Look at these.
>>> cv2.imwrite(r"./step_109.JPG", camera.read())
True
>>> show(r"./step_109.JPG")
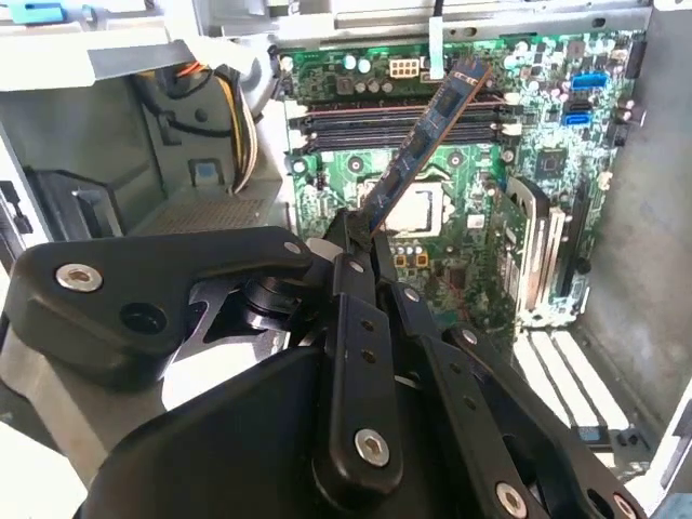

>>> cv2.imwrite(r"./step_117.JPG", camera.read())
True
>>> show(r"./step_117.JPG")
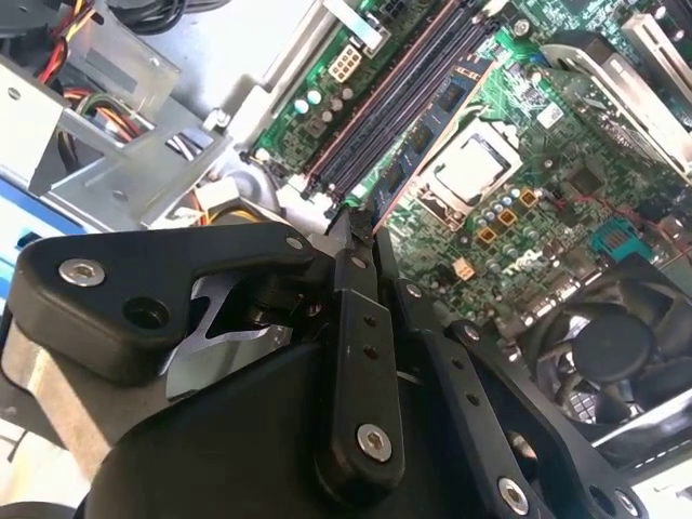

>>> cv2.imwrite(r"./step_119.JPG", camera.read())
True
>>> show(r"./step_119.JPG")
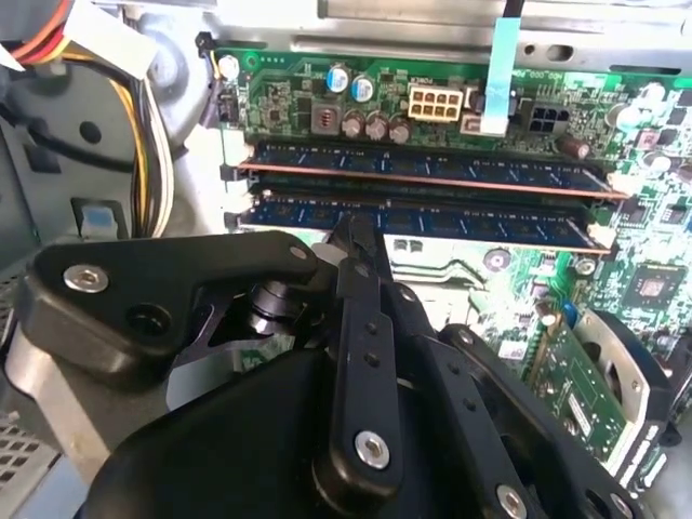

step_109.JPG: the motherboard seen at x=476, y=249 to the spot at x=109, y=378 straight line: 33 cm.
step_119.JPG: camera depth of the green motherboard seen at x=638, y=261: 19 cm.
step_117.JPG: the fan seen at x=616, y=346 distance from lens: 23 cm.
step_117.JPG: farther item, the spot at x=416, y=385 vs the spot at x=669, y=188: The spot at x=669, y=188.
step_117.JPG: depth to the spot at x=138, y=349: 6 cm.
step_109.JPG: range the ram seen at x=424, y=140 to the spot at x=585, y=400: 28 cm.
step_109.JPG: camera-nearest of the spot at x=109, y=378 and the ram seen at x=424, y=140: The spot at x=109, y=378.
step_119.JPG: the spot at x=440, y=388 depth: 8 cm.
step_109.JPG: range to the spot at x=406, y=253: 36 cm.
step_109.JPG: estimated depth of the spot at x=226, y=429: 6 cm.
